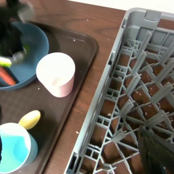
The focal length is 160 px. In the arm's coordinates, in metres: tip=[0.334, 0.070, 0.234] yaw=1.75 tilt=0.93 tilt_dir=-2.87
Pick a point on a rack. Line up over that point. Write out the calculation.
Rack: at (165, 72)
Spot straight below the gripper: (78, 159)
Offset right in the image ≈ 0.179 m
Offset up in the image ≈ 0.164 m
Image right, in the arm's axes = (cos(yaw), sin(yaw)) = (cos(1.75), sin(1.75)) = (-0.178, 0.984)
Image up, in the arm's axes = (-sin(yaw), cos(yaw)) = (-0.984, -0.178)
Move = offset right · image right + offset up · image up = 0.179 · (-0.178, 0.984) + 0.164 · (-0.984, -0.178) = (-0.193, 0.147) m
Goal = tip + move = (0.334, 0.070) + (-0.193, 0.147) = (0.141, 0.217) m
Length of the move = √((-0.193)² + 0.147²) = 0.243 m
Lined up before the move (within 0.02 m)? 0.243 ≥ 0.02, so no
